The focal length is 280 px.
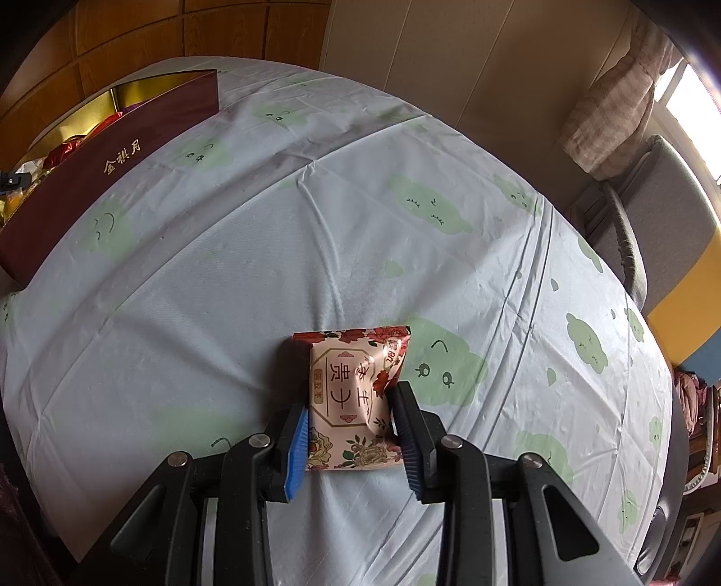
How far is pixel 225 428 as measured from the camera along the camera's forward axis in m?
0.10

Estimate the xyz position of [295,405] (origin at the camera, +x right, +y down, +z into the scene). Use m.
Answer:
(-0.022, 0.034, 0.098)

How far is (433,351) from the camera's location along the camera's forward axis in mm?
141

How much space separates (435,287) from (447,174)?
0.13 m

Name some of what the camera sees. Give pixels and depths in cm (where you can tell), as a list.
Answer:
- tablecloth (271, 251): 14.5 cm
- grey chair (653, 217)
- pink floral packet (350, 392): 10.0 cm

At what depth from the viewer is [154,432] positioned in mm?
92

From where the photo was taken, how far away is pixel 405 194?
0.19 m

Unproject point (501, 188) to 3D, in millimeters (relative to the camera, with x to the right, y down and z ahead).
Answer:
(153, -131, 236)

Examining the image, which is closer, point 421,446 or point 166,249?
point 421,446

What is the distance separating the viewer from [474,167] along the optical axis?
241 mm

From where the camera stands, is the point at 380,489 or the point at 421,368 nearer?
the point at 380,489

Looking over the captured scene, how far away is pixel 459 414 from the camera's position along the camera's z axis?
0.424 ft

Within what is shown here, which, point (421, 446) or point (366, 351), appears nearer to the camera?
point (421, 446)

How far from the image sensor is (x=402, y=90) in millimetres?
942

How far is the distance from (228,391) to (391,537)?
10.0 centimetres

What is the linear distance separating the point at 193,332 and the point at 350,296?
0.08 m

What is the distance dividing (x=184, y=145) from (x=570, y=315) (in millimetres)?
368

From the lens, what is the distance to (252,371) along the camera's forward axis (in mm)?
117
